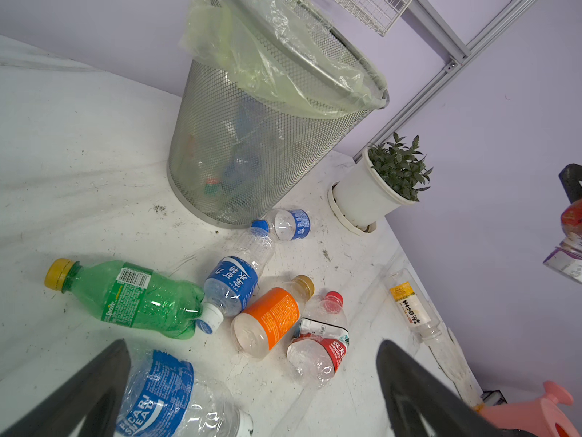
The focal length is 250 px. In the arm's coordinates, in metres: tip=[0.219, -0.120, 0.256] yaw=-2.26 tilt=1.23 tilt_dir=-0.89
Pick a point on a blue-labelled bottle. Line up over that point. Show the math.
Blue-labelled bottle: at (162, 393)
Where the gripper would land: (152, 406)
Error right in the picture ≈ 0.007 m
Error up in the picture ≈ 0.009 m
Picture right, in the arm's axes = (cos(yaw), sin(yaw)) = (cos(-2.26), sin(-2.26)) = (-0.636, -0.772)
Picture up, in the arm's axes = (-sin(yaw), cos(yaw)) = (0.772, -0.636)
Move = error right · picture right + error up · picture up = 0.007 · (-0.636, -0.772) + 0.009 · (0.772, -0.636) = (0.002, -0.011) m
Goal = tip + move = (0.219, -0.120) + (0.002, -0.011) = (0.221, -0.131) m
Length of the move = √(0.002² + (-0.011)²) = 0.011 m
Lined up before the move (within 0.02 m)? 0.011 < 0.02, so yes
